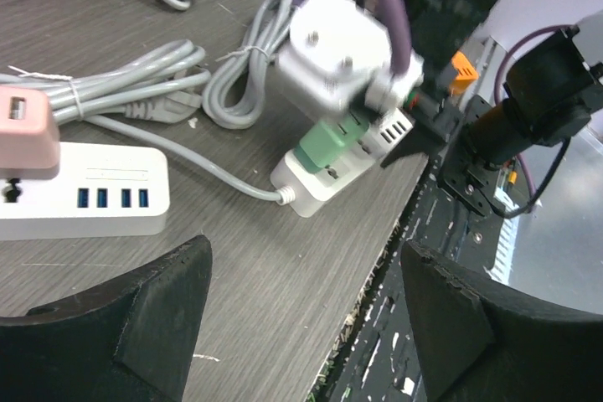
To increase the gap between the white socket block located at 115,173 and the green plug located at 330,138 by moving only the white socket block located at 115,173, do I sweep it left or right in the image?
Left.
Seen from the camera, does reaching the green plug located at 330,138 from its left put the hand between the white socket block located at 115,173 and the green plug located at 330,138?
Yes.
If someone wrongly assumed the green plug located at 330,138 and the pink plug located at 7,126 were equally far from the camera, would they overestimate or underestimate how big the pink plug located at 7,126 is compared with the green plug located at 330,138?
Overestimate.
A time-of-flight sensor at the camera times light round trips. Which gives the longer round trip: the pink plug located at 7,126 or the green plug located at 330,138?
The green plug.
